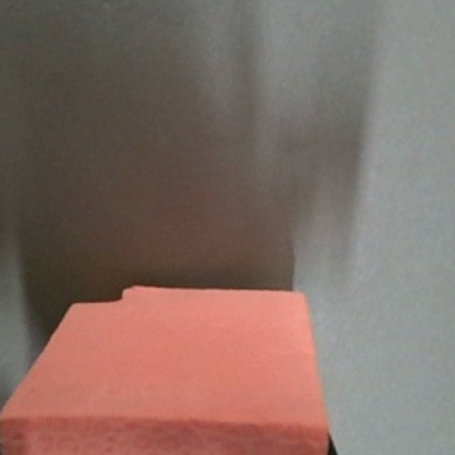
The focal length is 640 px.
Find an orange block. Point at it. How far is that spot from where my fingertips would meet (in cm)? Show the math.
Where the fingertips would meet: pixel (181, 453), depth ≈ 16.4 cm
Orange block: pixel (162, 431), depth ≈ 11.1 cm
Forward = object depth − fingertip depth = 11.1 − 16.4 = -5.3 cm
Right of the fingertips ≈ 0.0 cm
Down from the fingertips ≈ -2.4 cm
Total distance = √(forward² + right² + down²) = √((-5.3)² + 0.0² + (-2.4)²) = 5.8 cm
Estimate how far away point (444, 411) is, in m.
0.196
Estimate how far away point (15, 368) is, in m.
0.182
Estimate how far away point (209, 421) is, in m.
0.110
